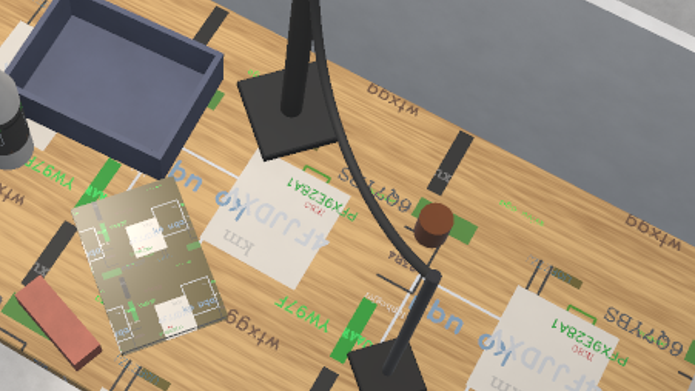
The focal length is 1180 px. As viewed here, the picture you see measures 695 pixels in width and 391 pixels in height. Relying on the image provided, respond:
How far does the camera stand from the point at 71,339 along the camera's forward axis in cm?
130.4

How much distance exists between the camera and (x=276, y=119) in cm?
146.1

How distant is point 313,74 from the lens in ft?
4.897

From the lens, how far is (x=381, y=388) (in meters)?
1.333

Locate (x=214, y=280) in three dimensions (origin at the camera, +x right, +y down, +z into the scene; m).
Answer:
(-0.156, 0.101, 1.381)

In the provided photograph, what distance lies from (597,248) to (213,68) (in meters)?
0.510

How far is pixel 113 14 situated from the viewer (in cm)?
145.8

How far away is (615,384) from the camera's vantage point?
1382 millimetres

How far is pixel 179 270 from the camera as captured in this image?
136.7 cm

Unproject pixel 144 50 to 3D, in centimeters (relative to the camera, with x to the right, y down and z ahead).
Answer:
(-25.9, -18.6, 149.6)

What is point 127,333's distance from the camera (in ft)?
4.359

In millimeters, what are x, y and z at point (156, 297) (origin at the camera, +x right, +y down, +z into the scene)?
(-221, 118, 1350)

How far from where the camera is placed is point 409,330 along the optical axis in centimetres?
118.8
